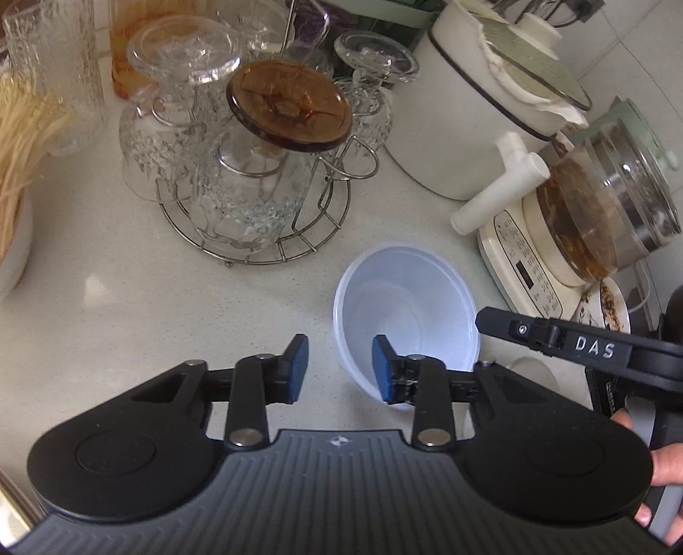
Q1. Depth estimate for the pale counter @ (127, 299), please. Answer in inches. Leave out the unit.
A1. 7.3

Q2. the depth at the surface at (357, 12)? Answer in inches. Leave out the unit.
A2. 9.1

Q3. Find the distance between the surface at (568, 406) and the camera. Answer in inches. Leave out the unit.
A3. 2.4

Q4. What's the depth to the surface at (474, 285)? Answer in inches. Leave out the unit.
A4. 12.1

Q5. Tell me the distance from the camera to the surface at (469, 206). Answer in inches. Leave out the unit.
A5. 10.8

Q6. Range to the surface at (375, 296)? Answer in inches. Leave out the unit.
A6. 9.8

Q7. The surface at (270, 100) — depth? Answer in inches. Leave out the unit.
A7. 4.6

